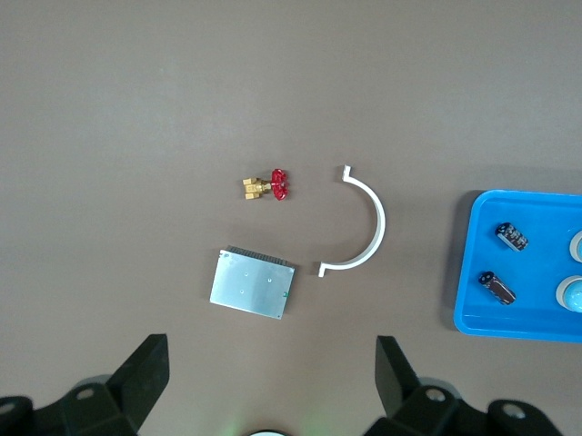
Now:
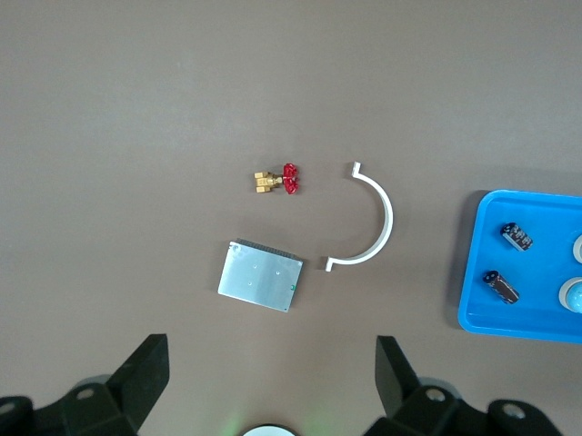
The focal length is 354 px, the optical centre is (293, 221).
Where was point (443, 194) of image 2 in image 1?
[436, 196]
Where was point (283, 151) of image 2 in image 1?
[271, 156]
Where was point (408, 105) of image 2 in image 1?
[398, 106]
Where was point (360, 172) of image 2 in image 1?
[351, 175]
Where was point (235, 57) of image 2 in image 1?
[220, 61]
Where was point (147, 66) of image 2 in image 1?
[130, 73]
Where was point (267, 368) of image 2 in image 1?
[263, 374]
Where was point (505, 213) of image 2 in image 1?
[499, 213]
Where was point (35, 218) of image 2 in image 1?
[22, 231]
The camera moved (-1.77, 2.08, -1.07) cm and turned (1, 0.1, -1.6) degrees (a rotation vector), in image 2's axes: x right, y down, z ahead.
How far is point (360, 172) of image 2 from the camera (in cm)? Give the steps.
Match in image 1: (351, 175)
Lens distortion: small
Corrected for the turn = (351, 175) rotated by (-1, -0.1, 1.6) degrees = (351, 183)
Parallax in y = 183 - 172 = 11 px
Pixels from centre = 183 - 221 = -38 px
Depth = (focal length * move down - pixels from centre * move ahead) / parallax = (354 * 2.08 - (-38) * (-1.07)) / 11 = (736.32 - 40.66) / 11 = 695.66 / 11 = 63.2 cm
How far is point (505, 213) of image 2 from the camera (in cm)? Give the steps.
Match in image 1: (499, 213)
Lens distortion: small
Corrected for the turn = (499, 213) rotated by (-1, -0.1, 1.6) degrees = (498, 225)
Parallax in y = 225 - 213 = 12 px
Pixels from centre = 225 - 221 = 4 px
Depth = (focal length * move down - pixels from centre * move ahead) / parallax = (354 * 2.08 - 4 * (-1.07)) / 12 = (736.32 - (-4.28)) / 12 = 740.6 / 12 = 61.7 cm
